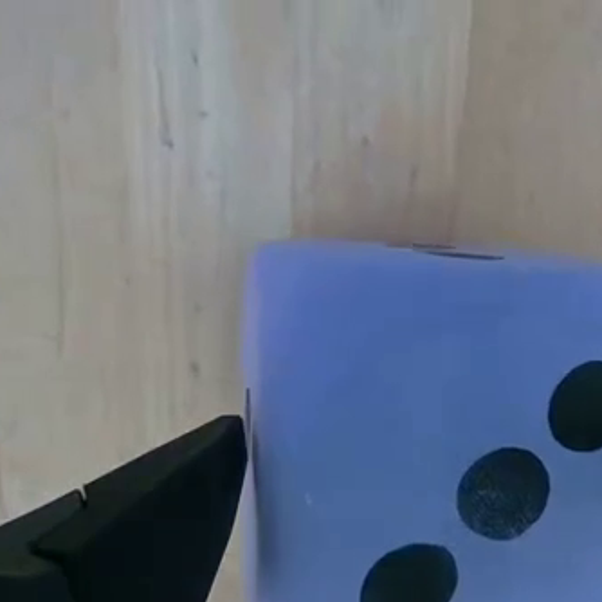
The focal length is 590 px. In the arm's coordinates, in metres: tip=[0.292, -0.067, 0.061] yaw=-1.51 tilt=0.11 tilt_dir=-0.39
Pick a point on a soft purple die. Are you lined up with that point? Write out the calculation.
Soft purple die: pixel (458, 370)
Spot straight below the gripper: (442, 432)
Error right in the image ~ 0.002 m
Error up in the image ~ 0.015 m
Image right, in the arm's axes = (cos(yaw), sin(yaw)) = (cos(-1.51), sin(-1.51)) = (0.061, -0.998)
Image up, in the arm's axes = (-sin(yaw), cos(yaw)) = (0.998, 0.061)
Move = error right * image right + error up * image up = 0.002 * (0.061, -0.998) + 0.015 * (0.998, 0.061) = (0.015, -0.001) m
Target = tip + move = (0.292, -0.067) + (0.015, -0.001) = (0.307, -0.068) m
Length of the move = sqrt(0.015**2 + (-0.001)**2) = 0.015 m
Lined up (within 0.02 m)? 0.015 < 0.02, so yes
